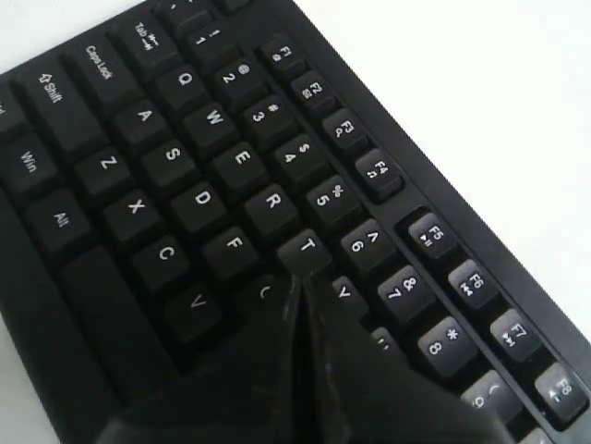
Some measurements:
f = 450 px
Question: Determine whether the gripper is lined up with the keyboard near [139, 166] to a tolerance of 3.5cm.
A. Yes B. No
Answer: B

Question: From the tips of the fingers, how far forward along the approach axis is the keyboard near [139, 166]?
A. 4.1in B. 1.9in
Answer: B

